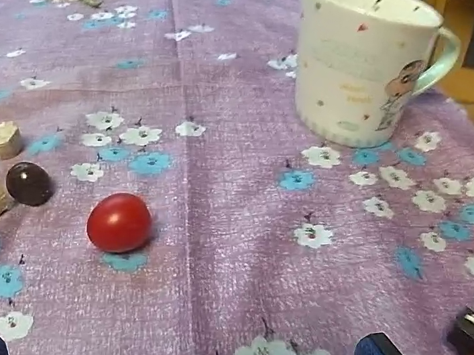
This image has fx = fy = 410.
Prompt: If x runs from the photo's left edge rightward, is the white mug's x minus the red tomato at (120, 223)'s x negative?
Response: no

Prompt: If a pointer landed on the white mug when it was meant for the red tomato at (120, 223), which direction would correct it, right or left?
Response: left

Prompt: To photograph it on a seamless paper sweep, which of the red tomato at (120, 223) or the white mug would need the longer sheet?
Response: the white mug

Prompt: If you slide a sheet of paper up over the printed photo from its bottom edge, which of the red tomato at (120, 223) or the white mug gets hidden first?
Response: the red tomato

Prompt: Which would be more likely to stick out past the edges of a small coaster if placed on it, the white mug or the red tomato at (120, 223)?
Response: the white mug

